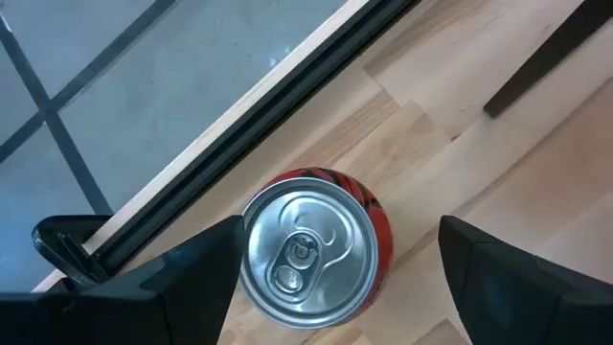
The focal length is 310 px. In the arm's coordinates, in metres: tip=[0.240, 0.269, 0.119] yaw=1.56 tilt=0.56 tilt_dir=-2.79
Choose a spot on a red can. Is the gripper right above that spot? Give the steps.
Red can: pixel (306, 254)
Where the gripper would land: (338, 229)
Error right in the picture ≈ -0.011 m
Error up in the picture ≈ -0.009 m
Picture right, in the arm's axes = (cos(yaw), sin(yaw)) = (cos(1.56), sin(1.56)) = (0.011, 1.000)
Picture up, in the arm's axes = (-sin(yaw), cos(yaw)) = (-1.000, 0.011)
Move = error right × picture right + error up × picture up = -0.011 × (0.011, 1.000) + (-0.009) × (-1.000, 0.011) = (0.009, -0.011) m
Target = tip + move = (0.240, 0.269) + (0.009, -0.011) = (0.249, 0.258) m
Distance to move = √(0.009² + (-0.011)²) = 0.014 m
Lined up (within 0.02 m)? 0.014 < 0.02, so yes
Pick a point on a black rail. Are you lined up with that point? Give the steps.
Black rail: pixel (239, 125)
Where the gripper would land: (338, 229)
Error right in the picture ≈ -0.090 m
Error up in the picture ≈ 0.081 m
Picture right, in the arm's axes = (cos(yaw), sin(yaw)) = (cos(1.56), sin(1.56)) = (0.011, 1.000)
Picture up, in the arm's axes = (-sin(yaw), cos(yaw)) = (-1.000, 0.011)
Move = error right × picture right + error up × picture up = -0.090 × (0.011, 1.000) + 0.081 × (-1.000, 0.011) = (-0.082, -0.089) m
Target = tip + move = (0.240, 0.269) + (-0.082, -0.089) = (0.158, 0.180) m
Distance to move = √((-0.082)² + (-0.089)²) = 0.121 m
Lined up (within 0.02 m)? 0.121 ≥ 0.02, so no
